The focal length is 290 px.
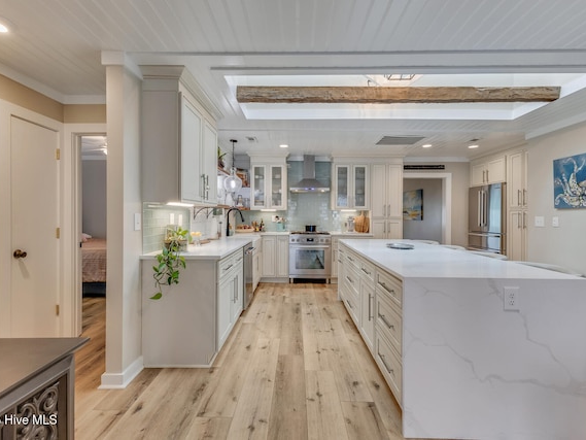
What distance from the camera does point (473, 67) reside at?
231cm

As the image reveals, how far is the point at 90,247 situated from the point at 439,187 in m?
7.49

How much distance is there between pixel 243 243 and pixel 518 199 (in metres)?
4.24

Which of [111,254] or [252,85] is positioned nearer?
[111,254]

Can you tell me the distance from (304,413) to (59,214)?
9.18 feet

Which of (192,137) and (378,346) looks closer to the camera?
(378,346)

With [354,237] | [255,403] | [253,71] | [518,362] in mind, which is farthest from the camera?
[354,237]

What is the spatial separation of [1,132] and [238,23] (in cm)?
209

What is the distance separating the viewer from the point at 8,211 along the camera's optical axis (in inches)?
94.3

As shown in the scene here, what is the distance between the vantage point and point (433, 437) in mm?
1643

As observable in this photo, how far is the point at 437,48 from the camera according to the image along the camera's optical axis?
204cm

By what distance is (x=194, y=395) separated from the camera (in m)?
2.02

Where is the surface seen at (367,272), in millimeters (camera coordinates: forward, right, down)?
(2590, 653, 463)

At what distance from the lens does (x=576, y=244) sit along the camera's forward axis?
11.3 feet

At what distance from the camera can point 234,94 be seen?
2.89 meters

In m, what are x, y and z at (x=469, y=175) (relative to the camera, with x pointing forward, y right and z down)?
(5.84, 3.50, -0.88)

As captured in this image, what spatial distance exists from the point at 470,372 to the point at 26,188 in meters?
3.58

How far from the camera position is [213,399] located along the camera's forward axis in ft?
6.49

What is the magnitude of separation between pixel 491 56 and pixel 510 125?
6.77 ft

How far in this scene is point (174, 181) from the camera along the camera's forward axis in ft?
7.77

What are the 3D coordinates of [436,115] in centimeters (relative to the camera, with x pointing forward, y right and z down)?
(352, 171, -125)

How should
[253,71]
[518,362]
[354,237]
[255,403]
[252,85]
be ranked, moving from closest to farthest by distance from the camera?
[518,362]
[255,403]
[253,71]
[252,85]
[354,237]
